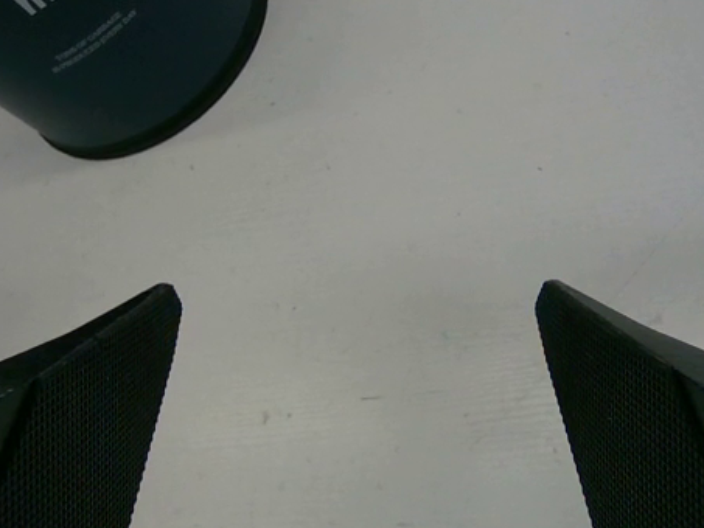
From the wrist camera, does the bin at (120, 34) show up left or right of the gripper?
Easy: left.

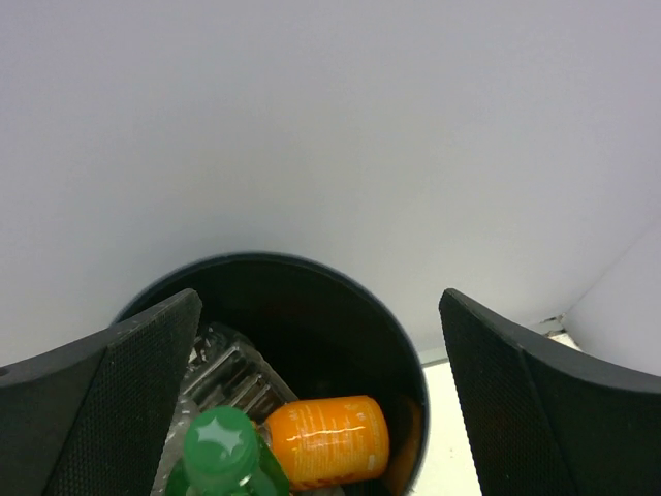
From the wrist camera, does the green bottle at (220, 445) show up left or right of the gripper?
Easy: left.

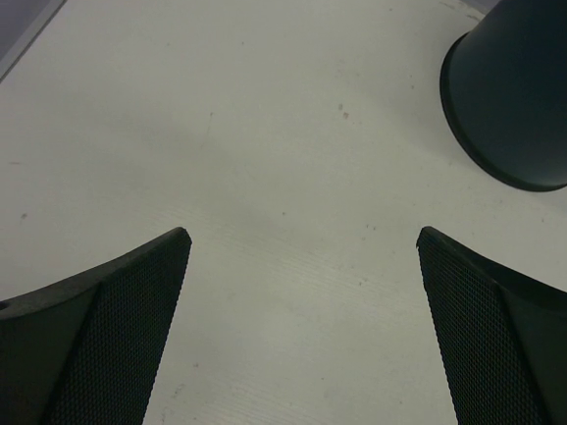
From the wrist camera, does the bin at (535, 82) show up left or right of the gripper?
Easy: right.

